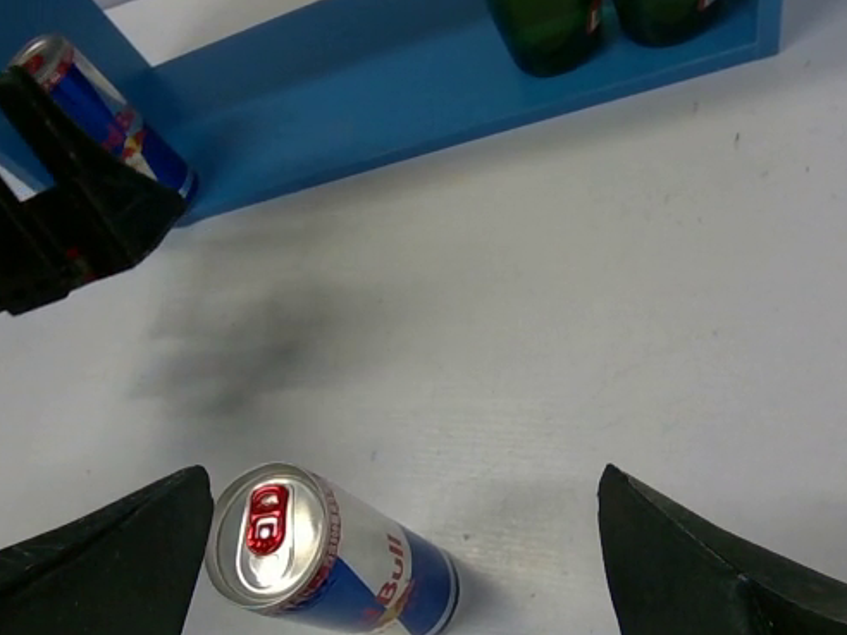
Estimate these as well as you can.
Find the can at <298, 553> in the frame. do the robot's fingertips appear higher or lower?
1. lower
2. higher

2.

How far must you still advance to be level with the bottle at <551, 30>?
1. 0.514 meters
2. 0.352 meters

2.

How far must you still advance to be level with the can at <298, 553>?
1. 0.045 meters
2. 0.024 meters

2.

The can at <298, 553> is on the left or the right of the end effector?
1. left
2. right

1.

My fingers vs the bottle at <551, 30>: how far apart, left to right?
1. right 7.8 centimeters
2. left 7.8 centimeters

1.

